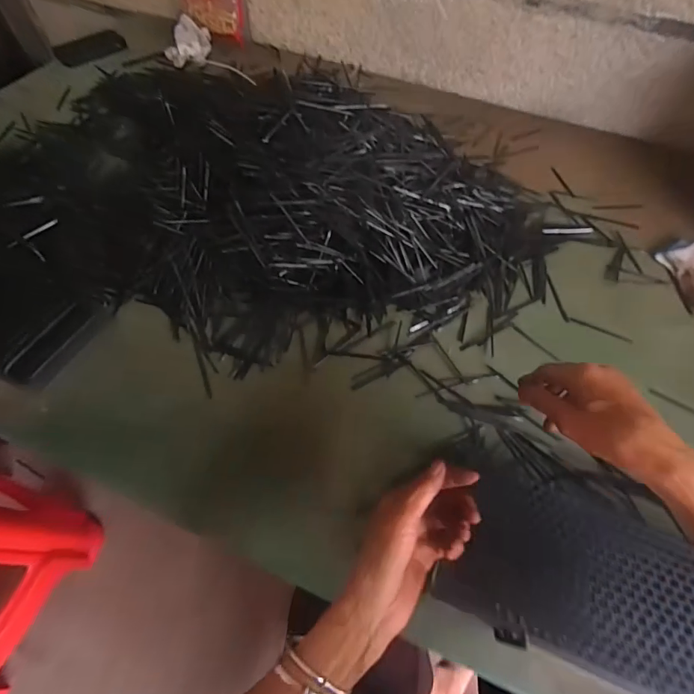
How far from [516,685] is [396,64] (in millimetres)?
1156

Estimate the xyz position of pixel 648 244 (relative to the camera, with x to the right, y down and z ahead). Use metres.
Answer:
(0.573, -0.197, 0.749)

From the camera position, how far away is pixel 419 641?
0.447 m

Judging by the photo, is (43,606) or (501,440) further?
(43,606)

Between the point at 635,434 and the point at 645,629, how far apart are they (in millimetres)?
216

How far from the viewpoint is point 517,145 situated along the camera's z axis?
857 mm

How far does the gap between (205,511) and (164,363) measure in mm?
223

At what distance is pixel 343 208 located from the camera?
1.998 feet

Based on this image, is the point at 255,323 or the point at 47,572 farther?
the point at 47,572

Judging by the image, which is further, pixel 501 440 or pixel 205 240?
pixel 205 240

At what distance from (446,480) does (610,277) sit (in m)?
0.551

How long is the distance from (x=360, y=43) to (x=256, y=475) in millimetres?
988

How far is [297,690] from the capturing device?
12.22 inches

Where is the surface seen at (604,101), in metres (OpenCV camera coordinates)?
(0.564, -0.538, 0.852)

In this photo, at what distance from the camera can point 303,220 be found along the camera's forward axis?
609mm

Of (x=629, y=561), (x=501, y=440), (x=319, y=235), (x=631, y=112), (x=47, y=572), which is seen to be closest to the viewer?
(x=629, y=561)

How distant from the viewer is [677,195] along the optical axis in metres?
0.803

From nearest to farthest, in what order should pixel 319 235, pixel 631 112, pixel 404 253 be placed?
pixel 319 235, pixel 404 253, pixel 631 112

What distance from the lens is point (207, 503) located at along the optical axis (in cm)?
64.0

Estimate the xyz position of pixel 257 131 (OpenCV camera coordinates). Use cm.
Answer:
(-13.7, -34.0, 65.0)

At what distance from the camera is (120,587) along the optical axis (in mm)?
1014

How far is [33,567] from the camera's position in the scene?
0.911m

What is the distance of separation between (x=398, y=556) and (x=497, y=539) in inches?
9.74
